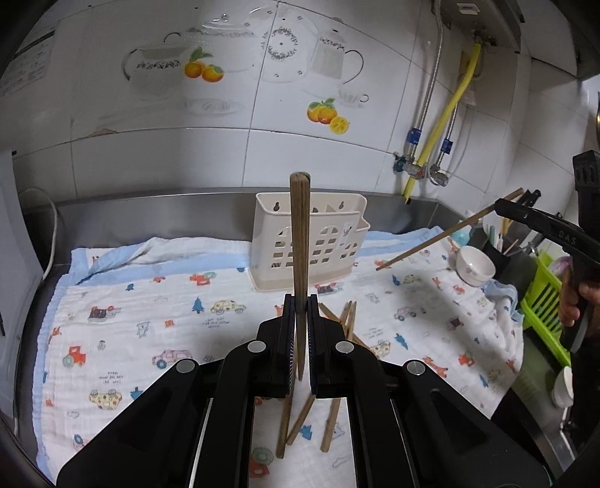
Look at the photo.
Of the surface at 389,246 and the printed cloth near 150,308, the one farther from the camera is the surface at 389,246.
When the surface at 404,288 and the surface at 275,292 are compared by distance to the camera, the closer is the surface at 275,292.
Weighing the surface at 357,113 against the surface at 380,247 for camera distance, the nearer is the surface at 357,113.
